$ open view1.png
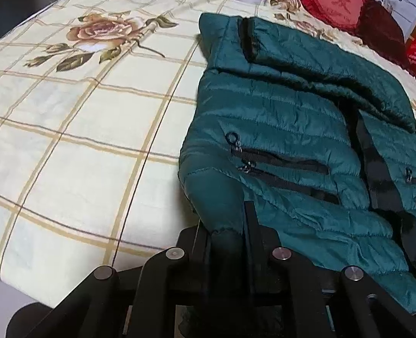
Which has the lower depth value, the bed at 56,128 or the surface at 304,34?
The bed at 56,128.

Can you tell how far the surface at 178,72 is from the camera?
~12.9 inches.

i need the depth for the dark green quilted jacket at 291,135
~9.9 inches.

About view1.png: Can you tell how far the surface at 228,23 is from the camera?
~13.2 inches.

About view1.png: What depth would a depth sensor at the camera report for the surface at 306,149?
~9.4 inches.

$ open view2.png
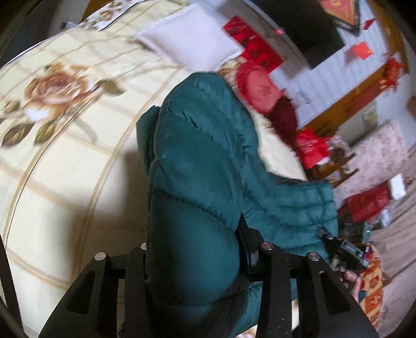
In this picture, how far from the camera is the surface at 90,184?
~6.5 inches.

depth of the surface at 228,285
~2.6 inches.

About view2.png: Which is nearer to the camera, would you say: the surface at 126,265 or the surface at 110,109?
The surface at 126,265.

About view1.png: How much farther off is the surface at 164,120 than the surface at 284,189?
~2.5 inches.

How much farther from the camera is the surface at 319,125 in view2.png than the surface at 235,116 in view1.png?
39.1 inches.

